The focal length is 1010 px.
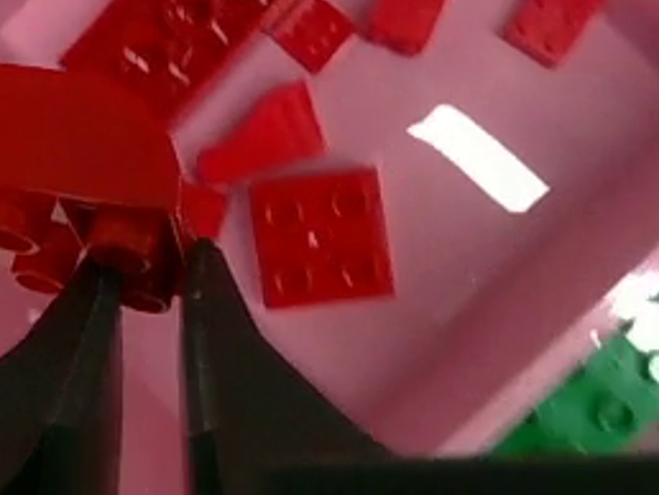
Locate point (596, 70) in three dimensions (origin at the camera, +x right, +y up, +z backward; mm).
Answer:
(67, 45, -263)

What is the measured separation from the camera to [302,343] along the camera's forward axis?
0.265 m

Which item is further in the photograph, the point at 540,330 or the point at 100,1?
the point at 100,1

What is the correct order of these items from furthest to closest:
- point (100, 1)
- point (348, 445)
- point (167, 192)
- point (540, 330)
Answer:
1. point (100, 1)
2. point (540, 330)
3. point (167, 192)
4. point (348, 445)

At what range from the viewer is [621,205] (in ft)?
0.783

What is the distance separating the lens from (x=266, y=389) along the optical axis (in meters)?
0.093

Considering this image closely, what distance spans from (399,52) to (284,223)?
54 millimetres

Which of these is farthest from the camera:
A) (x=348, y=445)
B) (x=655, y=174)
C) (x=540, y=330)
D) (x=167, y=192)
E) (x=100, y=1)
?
(x=100, y=1)

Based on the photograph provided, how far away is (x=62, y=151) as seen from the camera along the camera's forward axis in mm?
130

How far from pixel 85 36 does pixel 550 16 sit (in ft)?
0.378

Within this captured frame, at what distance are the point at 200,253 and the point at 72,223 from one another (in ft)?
0.060

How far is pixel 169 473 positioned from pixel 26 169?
12.1cm

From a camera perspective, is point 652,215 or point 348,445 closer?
point 348,445

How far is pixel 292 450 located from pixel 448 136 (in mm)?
192

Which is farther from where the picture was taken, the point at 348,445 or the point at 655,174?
the point at 655,174

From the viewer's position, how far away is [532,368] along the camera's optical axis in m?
0.199

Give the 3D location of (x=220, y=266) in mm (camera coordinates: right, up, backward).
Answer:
(-15, -2, -135)

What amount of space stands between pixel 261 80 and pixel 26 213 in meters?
0.137

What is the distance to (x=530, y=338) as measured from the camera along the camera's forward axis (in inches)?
8.36

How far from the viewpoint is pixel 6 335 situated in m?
0.209

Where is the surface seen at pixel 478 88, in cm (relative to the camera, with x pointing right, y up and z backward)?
(3.8, 4.1, -26.3)

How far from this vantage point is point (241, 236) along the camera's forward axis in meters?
0.261

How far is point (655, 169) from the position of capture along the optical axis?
0.239m
